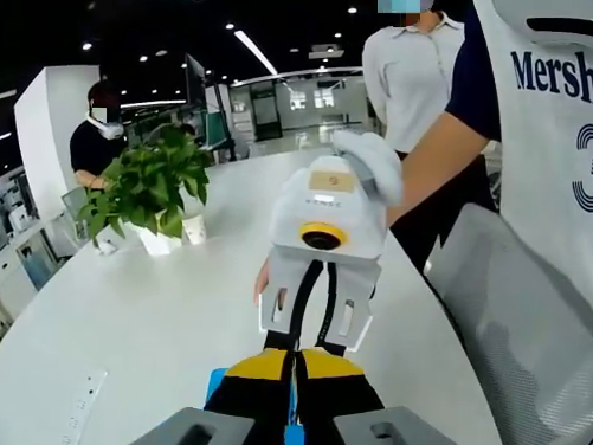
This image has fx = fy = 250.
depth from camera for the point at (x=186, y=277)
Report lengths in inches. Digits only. 20.7
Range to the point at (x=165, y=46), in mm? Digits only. 2888
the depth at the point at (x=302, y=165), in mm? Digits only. 1336
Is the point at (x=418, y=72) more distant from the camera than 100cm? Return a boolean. False
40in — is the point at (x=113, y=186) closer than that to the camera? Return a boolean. True
